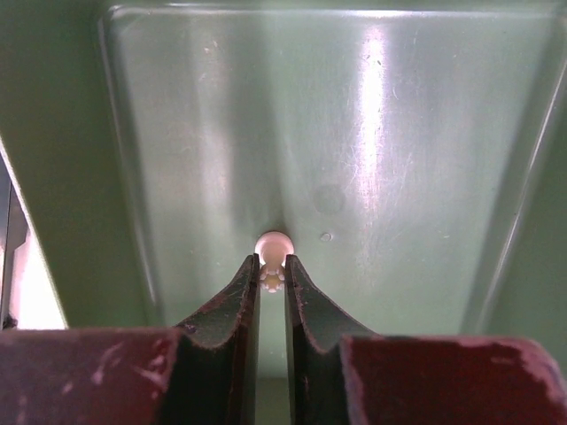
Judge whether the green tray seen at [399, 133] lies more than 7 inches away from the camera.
no

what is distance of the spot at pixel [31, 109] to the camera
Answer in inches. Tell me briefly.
Estimated at 3.6 inches.

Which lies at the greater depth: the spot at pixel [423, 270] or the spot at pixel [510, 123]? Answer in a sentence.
It's the spot at pixel [423, 270].

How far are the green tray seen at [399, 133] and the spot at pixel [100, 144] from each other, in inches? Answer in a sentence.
They're about 4.6 inches apart.

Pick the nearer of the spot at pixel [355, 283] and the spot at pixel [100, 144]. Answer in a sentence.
Pretty sure it's the spot at pixel [100, 144].

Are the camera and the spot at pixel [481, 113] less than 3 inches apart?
no

